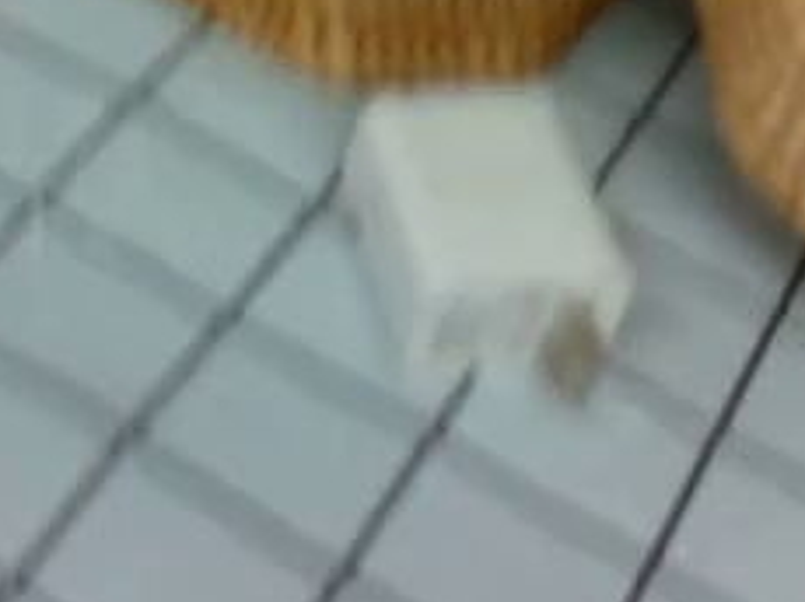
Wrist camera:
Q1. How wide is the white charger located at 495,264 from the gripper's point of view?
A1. Approximately 5 cm.

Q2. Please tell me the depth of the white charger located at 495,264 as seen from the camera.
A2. It's roughly 42 cm from the lens.

